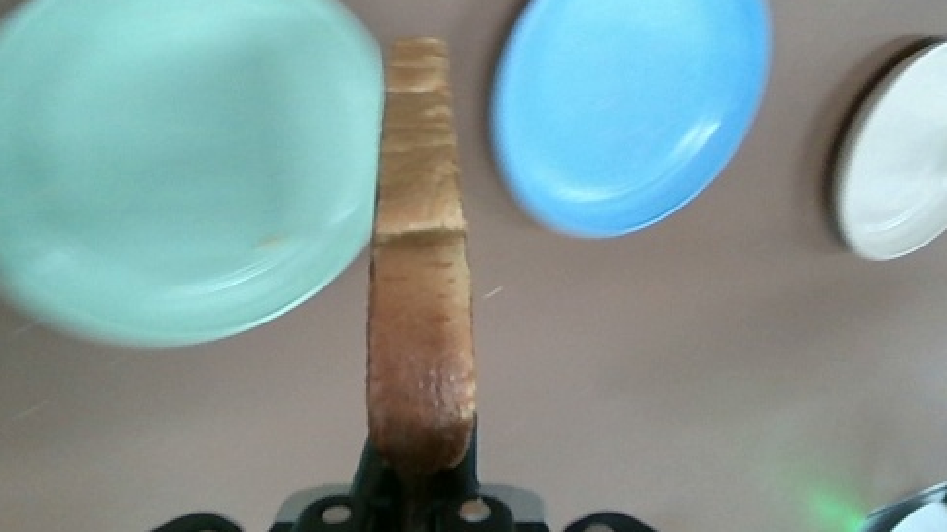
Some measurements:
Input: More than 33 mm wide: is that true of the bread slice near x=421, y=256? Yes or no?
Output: no
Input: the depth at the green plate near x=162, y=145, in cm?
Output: 37.4 cm
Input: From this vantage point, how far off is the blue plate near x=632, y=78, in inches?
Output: 18.6 in
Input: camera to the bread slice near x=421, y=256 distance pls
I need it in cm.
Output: 13.4 cm
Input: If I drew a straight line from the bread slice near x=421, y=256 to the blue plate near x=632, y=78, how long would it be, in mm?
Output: 364 mm
